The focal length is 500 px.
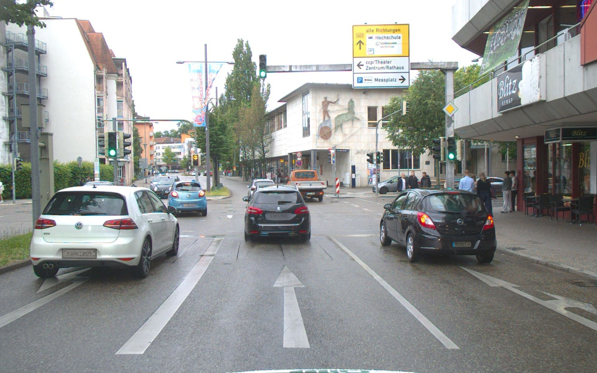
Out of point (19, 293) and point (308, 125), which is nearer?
point (19, 293)

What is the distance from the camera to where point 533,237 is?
43.8 ft

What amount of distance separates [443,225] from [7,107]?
218ft

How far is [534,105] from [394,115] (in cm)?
2402

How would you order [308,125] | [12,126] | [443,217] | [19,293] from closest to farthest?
[19,293] → [443,217] → [308,125] → [12,126]

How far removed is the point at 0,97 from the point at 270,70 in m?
55.3

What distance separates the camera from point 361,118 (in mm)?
51571

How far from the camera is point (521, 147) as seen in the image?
2151 centimetres

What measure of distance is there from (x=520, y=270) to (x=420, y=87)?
95.8 feet

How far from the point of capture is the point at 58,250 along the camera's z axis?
24.5ft

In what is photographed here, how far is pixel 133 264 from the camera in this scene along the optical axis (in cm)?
779

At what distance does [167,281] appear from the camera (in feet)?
26.2

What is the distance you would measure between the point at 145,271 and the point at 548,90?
33.4ft

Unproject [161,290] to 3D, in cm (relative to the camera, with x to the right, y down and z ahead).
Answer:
(-208, 150, 739)

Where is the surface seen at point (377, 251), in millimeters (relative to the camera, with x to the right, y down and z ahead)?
(1703, 1485, 11494)

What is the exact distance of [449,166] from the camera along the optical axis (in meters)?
56.1

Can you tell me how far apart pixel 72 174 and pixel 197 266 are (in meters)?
43.0

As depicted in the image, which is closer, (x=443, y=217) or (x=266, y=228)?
(x=443, y=217)

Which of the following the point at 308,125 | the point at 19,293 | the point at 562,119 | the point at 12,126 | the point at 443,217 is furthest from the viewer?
the point at 12,126

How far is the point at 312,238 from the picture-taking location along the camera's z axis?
13.1 metres

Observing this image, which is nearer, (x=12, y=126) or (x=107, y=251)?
(x=107, y=251)

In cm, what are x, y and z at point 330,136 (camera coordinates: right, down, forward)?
(277, -449, 5068)

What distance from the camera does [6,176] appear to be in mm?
38675
